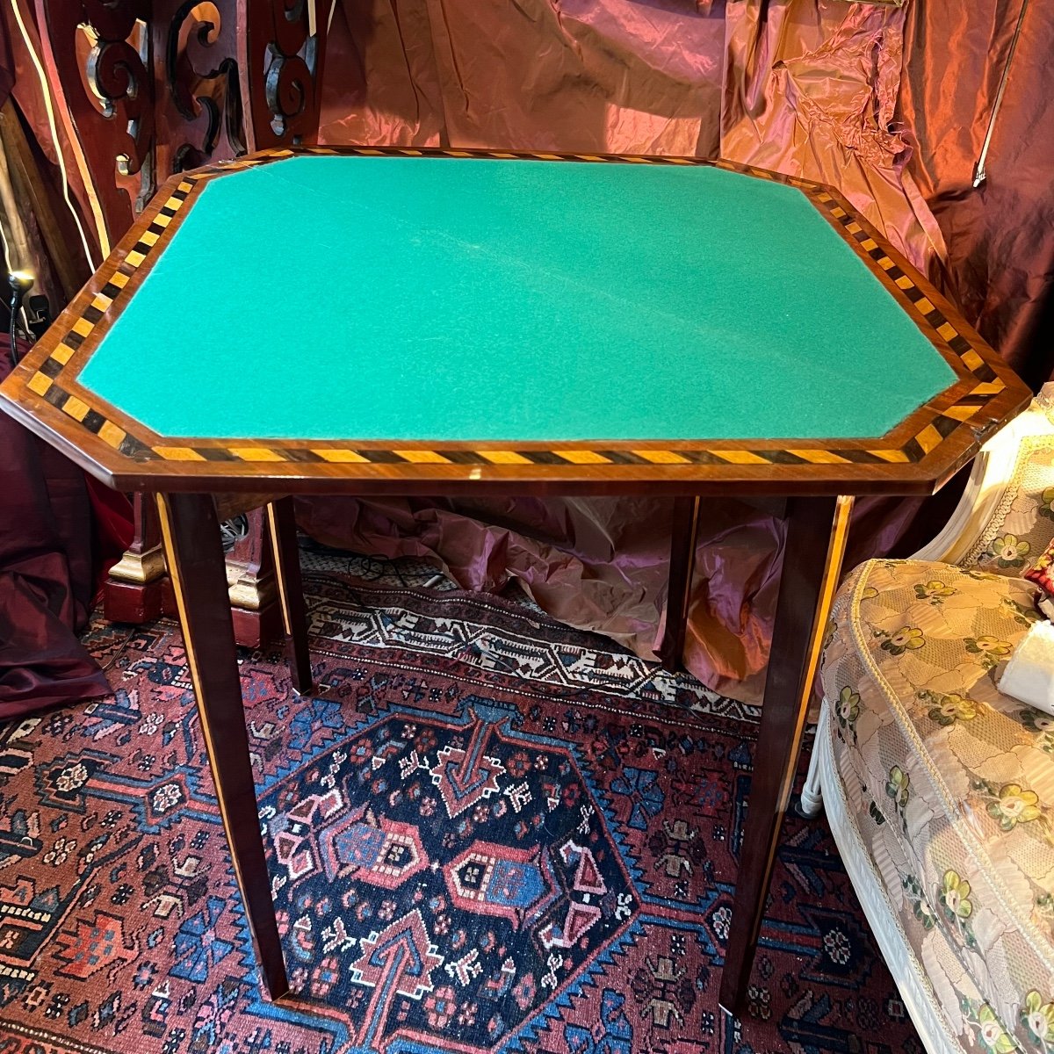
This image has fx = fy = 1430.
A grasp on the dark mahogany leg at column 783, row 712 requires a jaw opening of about 4.7 cm.
